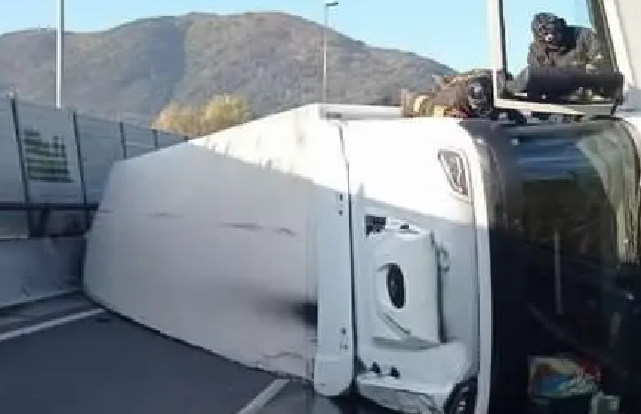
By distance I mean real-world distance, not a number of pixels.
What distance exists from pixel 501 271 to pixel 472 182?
1.79 ft

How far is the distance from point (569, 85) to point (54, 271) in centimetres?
977

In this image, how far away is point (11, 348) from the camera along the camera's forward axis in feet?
35.1

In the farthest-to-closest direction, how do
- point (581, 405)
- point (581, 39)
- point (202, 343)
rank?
point (202, 343)
point (581, 39)
point (581, 405)

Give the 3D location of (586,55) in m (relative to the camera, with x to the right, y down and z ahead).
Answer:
(1.78, -1.01, 7.89)

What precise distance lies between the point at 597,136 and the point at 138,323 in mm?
6792

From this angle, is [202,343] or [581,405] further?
[202,343]

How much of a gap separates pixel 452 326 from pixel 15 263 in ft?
29.2

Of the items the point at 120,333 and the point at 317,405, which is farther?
the point at 120,333

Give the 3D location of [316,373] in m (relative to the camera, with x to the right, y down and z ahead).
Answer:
(-0.02, 1.09, 7.89)

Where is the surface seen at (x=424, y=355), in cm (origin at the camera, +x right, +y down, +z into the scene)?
(60, 86, 695)

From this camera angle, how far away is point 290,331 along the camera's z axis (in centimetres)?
879

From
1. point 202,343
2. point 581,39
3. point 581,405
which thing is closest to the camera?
point 581,405

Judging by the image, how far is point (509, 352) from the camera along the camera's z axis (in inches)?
259

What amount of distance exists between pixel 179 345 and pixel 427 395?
15.1ft

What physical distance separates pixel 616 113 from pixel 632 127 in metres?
0.67

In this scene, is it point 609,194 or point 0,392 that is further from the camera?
point 0,392

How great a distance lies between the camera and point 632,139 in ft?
22.0

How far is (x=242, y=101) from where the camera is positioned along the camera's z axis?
78571mm

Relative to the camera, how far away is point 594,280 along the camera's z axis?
6.57 meters

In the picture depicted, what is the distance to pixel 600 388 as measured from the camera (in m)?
6.57

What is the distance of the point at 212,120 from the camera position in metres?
69.1

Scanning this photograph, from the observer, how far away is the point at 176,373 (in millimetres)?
9565
